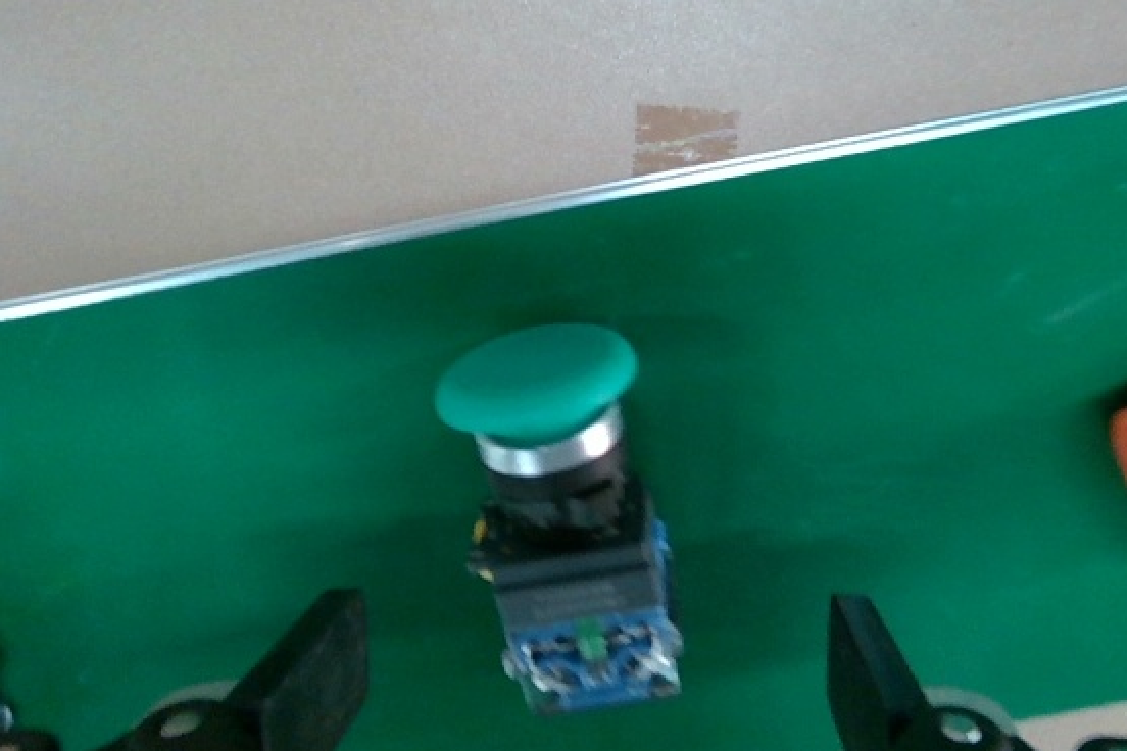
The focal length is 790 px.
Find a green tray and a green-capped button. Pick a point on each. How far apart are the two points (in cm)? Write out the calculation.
Green tray: pixel (889, 335), depth ≈ 17.0 cm
Green-capped button: pixel (531, 386), depth ≈ 15.5 cm
Offset in the image plane ≈ 7.5 cm
Depth offset = 17.0 − 15.5 = 1.5 cm
Distance = √(offset in the image plane² + depth offset²) = √(7.5² + 1.5²) = 7.6 cm
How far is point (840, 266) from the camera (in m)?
0.17
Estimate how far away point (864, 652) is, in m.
0.12
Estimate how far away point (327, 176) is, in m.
0.23
